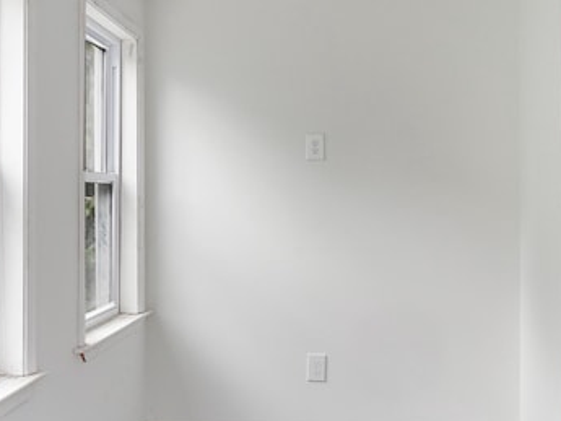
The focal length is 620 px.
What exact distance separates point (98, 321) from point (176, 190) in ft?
2.37

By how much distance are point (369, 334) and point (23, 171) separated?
1772 mm

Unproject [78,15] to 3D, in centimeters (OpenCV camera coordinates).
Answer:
(-75, -73, 234)

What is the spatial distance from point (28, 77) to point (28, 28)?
152 millimetres

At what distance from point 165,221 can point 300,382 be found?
3.39ft

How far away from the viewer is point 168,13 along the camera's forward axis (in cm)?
309

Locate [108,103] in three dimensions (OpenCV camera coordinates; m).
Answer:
(-0.80, -0.51, 2.94)

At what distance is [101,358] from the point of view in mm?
2583

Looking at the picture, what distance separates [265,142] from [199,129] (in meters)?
0.34

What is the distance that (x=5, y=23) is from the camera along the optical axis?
194 cm

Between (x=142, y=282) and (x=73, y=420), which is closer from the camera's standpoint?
(x=73, y=420)

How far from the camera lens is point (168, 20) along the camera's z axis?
309 centimetres

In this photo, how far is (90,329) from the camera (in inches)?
106

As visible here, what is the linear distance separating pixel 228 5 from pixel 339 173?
3.26ft

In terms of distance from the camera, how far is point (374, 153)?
117 inches

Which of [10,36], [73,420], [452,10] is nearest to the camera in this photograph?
[10,36]

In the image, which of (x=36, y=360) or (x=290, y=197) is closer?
(x=36, y=360)

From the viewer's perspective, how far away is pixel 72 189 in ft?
7.58

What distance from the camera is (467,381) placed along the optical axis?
2.96 meters

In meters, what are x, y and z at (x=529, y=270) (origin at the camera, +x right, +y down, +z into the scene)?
(1.13, 0.27, 2.77)

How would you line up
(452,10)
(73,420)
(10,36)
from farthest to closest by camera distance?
(452,10), (73,420), (10,36)

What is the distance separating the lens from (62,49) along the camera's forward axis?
2.22 m

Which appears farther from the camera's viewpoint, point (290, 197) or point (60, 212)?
point (290, 197)
